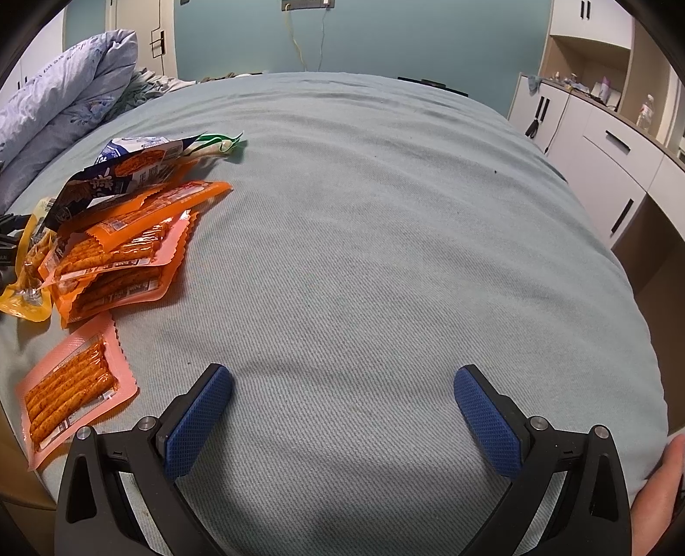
Q: Depth to pixel (186,411), please. Tell me briefly.
A: The z-distance from the camera to pixel (186,411) is 7.3 centimetres.
Q: pixel (352,475) further than 17 centimetres from cam
A: No.
Q: What distance is pixel (347,386) from the camera at? Tell me briefly.
A: The picture puts pixel (347,386) at a depth of 11.0 centimetres.
Q: distance camera pixel (380,508)
Tell me briefly.
A: The camera sees pixel (380,508) at a depth of 7.7 centimetres.
